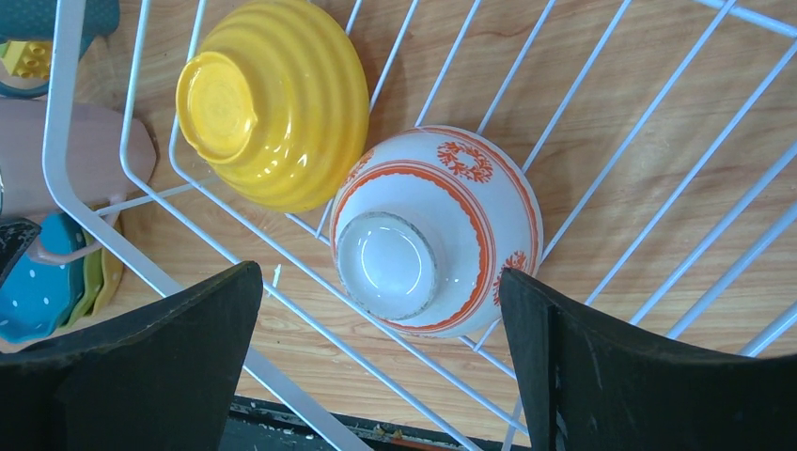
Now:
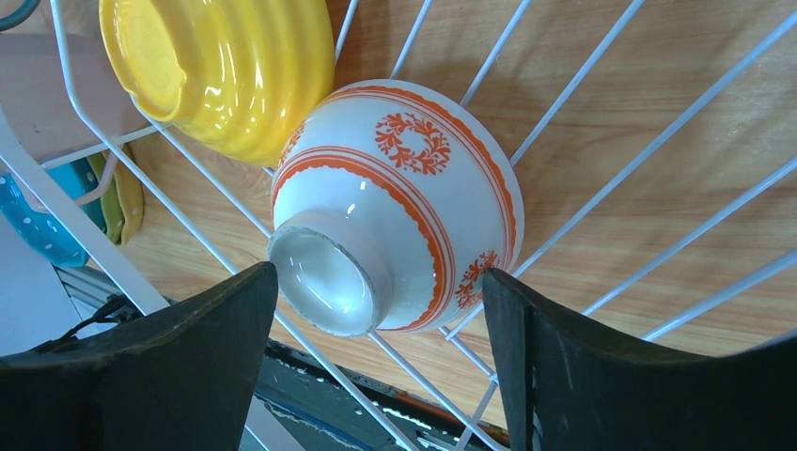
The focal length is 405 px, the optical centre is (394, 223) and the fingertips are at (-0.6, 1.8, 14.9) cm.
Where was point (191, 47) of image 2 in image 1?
[265, 100]
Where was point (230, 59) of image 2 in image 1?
[294, 112]
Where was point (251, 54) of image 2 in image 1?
[310, 110]
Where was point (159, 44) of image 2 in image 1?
[232, 101]
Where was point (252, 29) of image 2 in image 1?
[313, 91]
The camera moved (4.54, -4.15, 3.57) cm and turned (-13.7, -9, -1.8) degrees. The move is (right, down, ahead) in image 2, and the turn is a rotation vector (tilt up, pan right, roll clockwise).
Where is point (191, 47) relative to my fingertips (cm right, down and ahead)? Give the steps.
In image 1: (265, 100)
Lens distortion: small
Corrected for the turn = (265, 100) rotated by (13.7, 9, 1.8) degrees = (328, -13)
Disparity in x = 328 - 191 = 137 px
Pixels from centre = 328 - 394 = -66 px
Depth = (focal length * move right - pixels from centre * move ahead) / disparity = (405 * 4.54 - (-66) * 3.57) / 137 = (1838.7 - (-235.62)) / 137 = 2074.32 / 137 = 15.1 cm
Right of the camera = (x - centre x) * depth / focal length = (191 - 394) * 15.1 / 405 = -7.6 cm
Down from the camera = (y - centre y) * depth / focal length = (47 - 223) * 15.1 / 405 = -6.6 cm
Offset = (right, down, depth) - fingertips = (-7.6, -6.6, 15.1) - (-0.6, 1.8, 14.9) = (-7.0, -8.4, 0.2) cm
Between the fingers? no
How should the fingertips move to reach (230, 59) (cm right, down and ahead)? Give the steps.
In image 1: (294, 112)
Lens distortion: small
Corrected for the turn = (294, 112) rotated by (13.7, 9, 1.8) degrees = (358, 0)
Disparity in x = 358 - 230 = 128 px
Pixels from centre = 358 - 394 = -36 px
Depth = (focal length * move right - pixels from centre * move ahead) / disparity = (405 * 4.54 - (-36) * 3.57) / 128 = (1838.7 - (-128.52)) / 128 = 1967.22 / 128 = 15.4 cm
Right of the camera = (x - centre x) * depth / focal length = (230 - 394) * 15.4 / 405 = -6.2 cm
Down from the camera = (y - centre y) * depth / focal length = (59 - 223) * 15.4 / 405 = -6.2 cm
Offset = (right, down, depth) - fingertips = (-6.2, -6.2, 15.4) - (-0.6, 1.8, 14.9) = (-5.6, -8.0, 0.5) cm
Between the fingers? no
